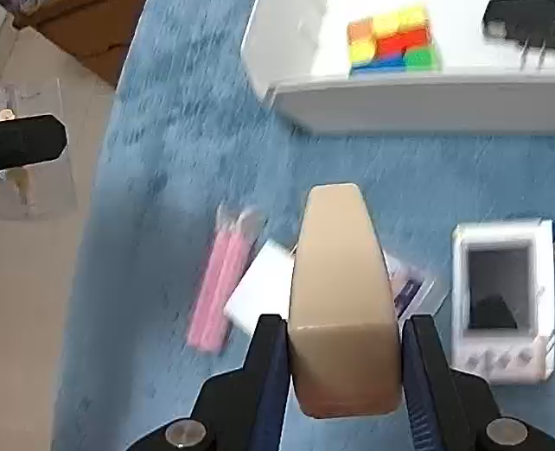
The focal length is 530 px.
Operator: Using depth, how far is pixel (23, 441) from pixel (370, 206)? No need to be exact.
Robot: Approx. 1487 mm
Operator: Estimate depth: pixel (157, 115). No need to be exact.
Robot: Approx. 470 mm
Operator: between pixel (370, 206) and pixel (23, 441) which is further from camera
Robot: Pixel (23, 441)
